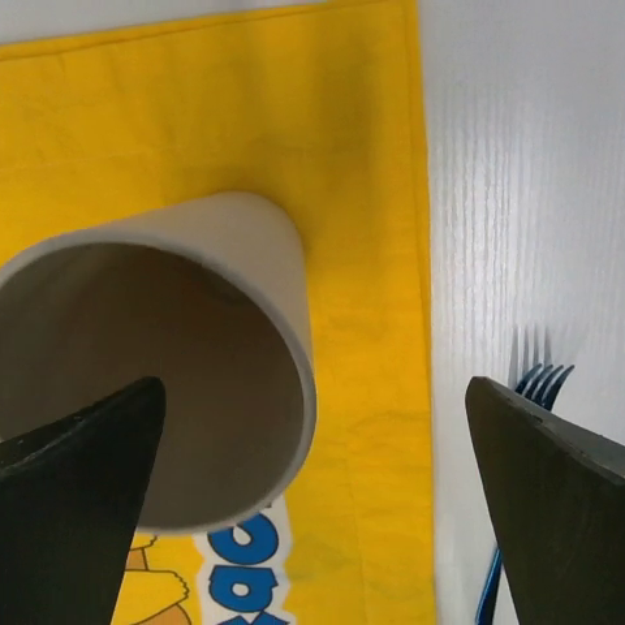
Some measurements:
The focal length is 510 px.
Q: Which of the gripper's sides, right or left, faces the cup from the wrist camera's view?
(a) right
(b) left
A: (b)
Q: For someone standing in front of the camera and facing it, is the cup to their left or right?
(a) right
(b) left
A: (a)
